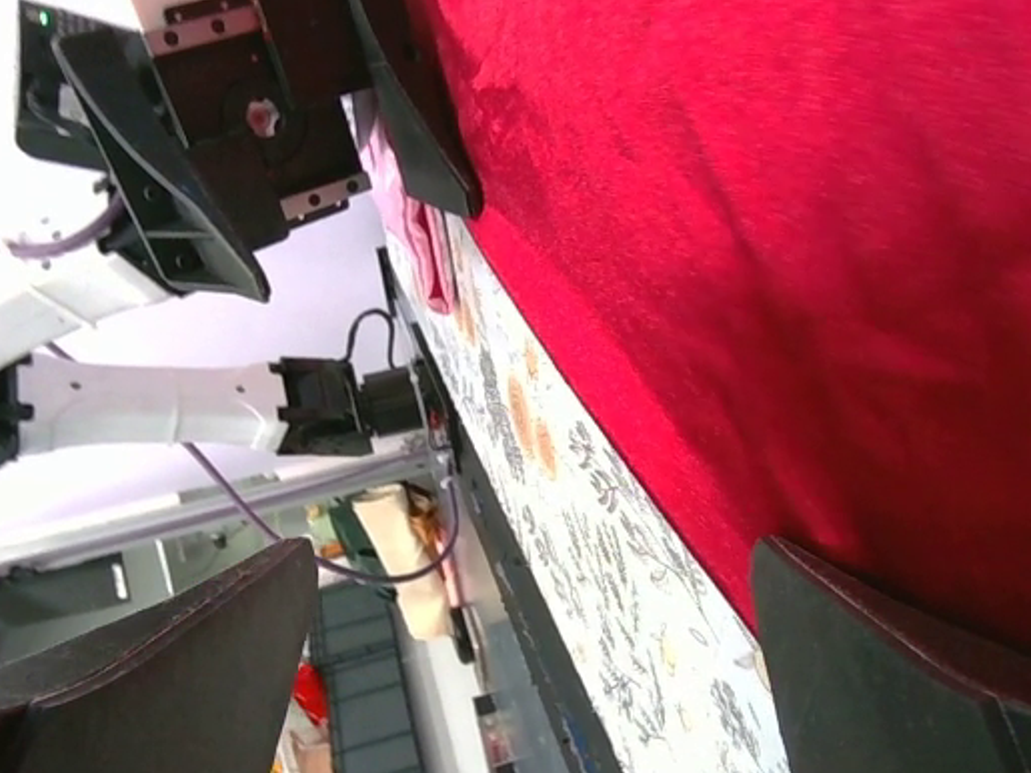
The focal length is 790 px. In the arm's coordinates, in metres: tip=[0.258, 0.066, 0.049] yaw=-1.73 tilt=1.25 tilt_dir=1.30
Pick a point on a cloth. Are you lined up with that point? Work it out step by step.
Cloth: at (829, 229)
Spot straight below the gripper: (740, 504)
Error right in the picture ≈ 0.007 m
Error up in the picture ≈ 0.064 m
Picture right, in the arm's axes = (cos(yaw), sin(yaw)) = (cos(-1.73), sin(-1.73)) = (-0.159, -0.987)
Picture up, in the arm's axes = (-sin(yaw), cos(yaw)) = (0.987, -0.159)
Move = error right × picture right + error up × picture up = 0.007 × (-0.159, -0.987) + 0.064 × (0.987, -0.159) = (0.062, -0.017) m
New position = tip + move = (0.258, 0.066) + (0.062, -0.017) = (0.320, 0.049) m
Distance to move = √(0.062² + (-0.017)²) = 0.064 m
Lined up (within 0.02 m)? 0.064 ≥ 0.02, so no
